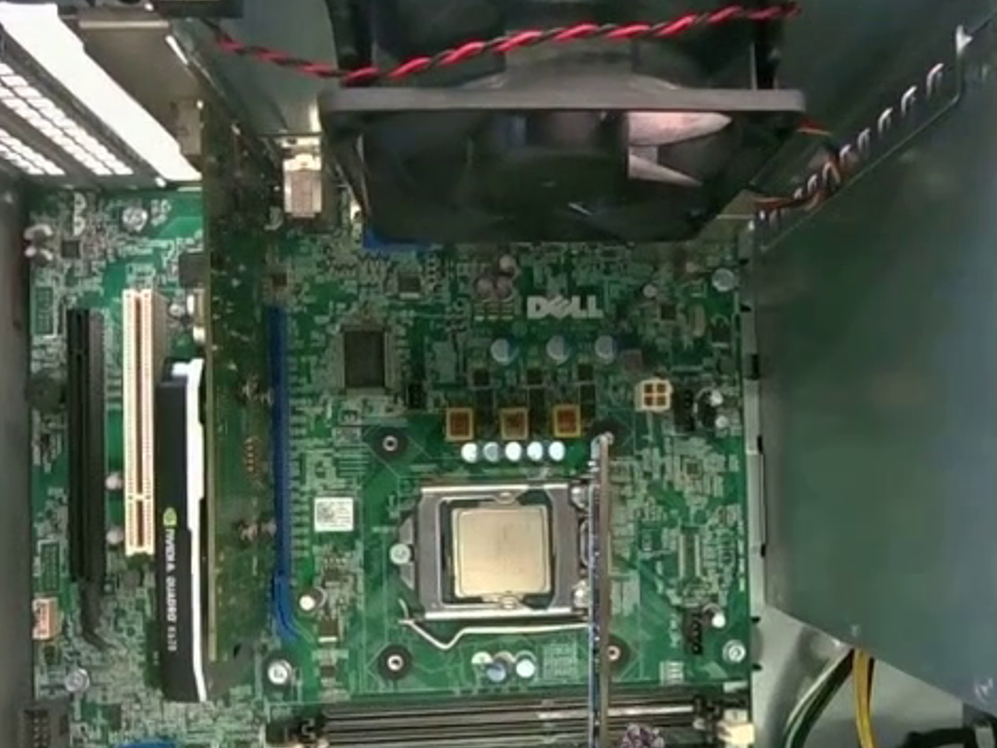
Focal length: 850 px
Relative to the square metal processor socket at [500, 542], does the black fan belong to the background or the foreground of the shot? Return JSON.
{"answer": "the foreground"}
If someone denied that the black fan is farther from the camera than the square metal processor socket, would they be wrong or right? Return JSON.
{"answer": "right"}
If you convert top-origin pixel y to y-up coordinates using y' = height - y, which has the larger y', the square metal processor socket or the black fan? Return JSON.
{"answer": "the black fan"}
